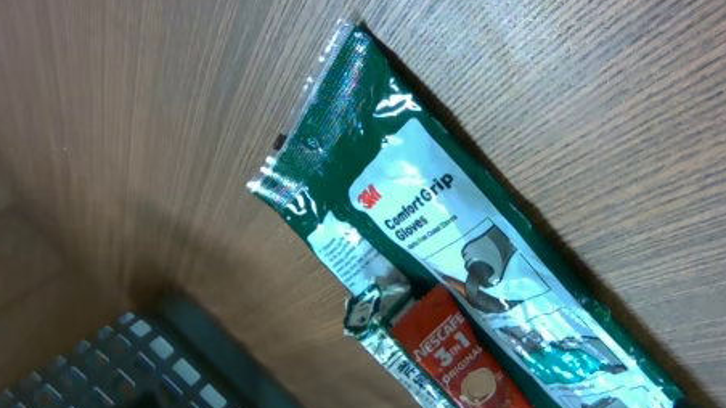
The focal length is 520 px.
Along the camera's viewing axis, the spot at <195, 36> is 26.9 centimetres out.
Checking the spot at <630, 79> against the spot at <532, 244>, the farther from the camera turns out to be the spot at <532, 244>.
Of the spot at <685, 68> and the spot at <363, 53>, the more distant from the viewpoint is the spot at <363, 53>.
